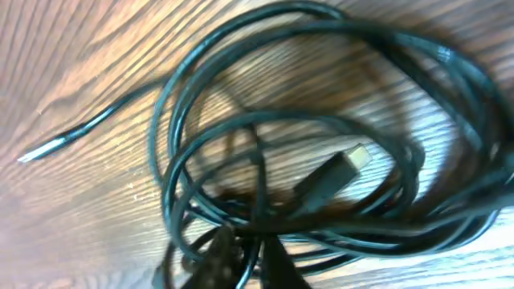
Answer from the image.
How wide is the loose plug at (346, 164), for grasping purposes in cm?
About 1.5 centimeters across.
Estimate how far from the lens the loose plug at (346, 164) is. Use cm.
I'd say 11.9 centimeters.
